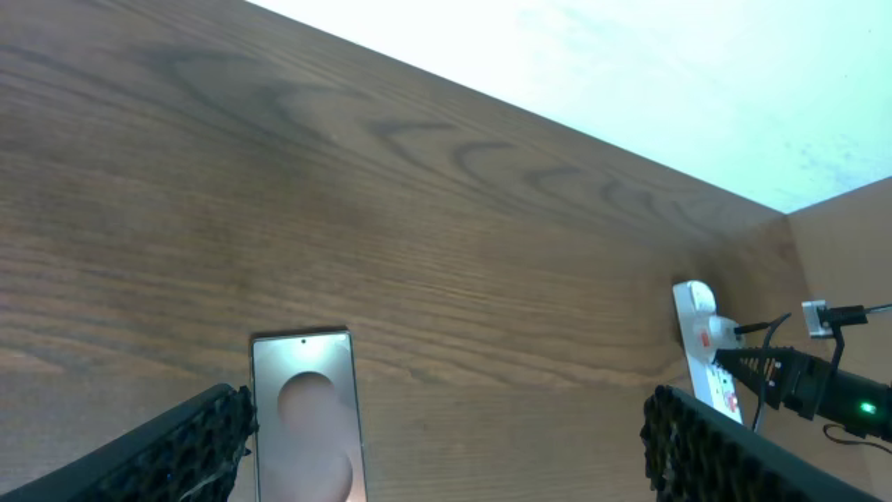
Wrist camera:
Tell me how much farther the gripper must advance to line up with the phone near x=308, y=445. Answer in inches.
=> 6.5
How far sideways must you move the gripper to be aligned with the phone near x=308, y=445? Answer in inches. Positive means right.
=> -4.1
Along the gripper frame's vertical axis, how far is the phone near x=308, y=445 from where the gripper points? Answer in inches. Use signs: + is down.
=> 8.0
